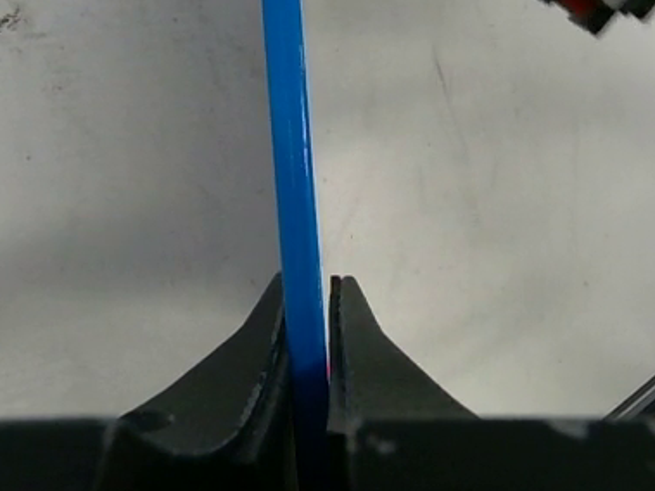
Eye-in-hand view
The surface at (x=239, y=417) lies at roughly eight centimetres from the camera.
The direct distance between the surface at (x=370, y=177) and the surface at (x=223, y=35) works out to ten centimetres.
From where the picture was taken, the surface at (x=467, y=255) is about thirty-eight centimetres away.
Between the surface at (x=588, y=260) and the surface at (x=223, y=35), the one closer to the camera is the surface at (x=223, y=35).
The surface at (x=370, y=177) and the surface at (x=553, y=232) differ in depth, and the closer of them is the surface at (x=370, y=177).
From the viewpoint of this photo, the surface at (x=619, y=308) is forty-seven centimetres away.
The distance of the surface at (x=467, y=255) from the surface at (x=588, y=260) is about twelve centimetres.
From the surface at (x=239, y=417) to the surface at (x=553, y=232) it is thirty-eight centimetres.
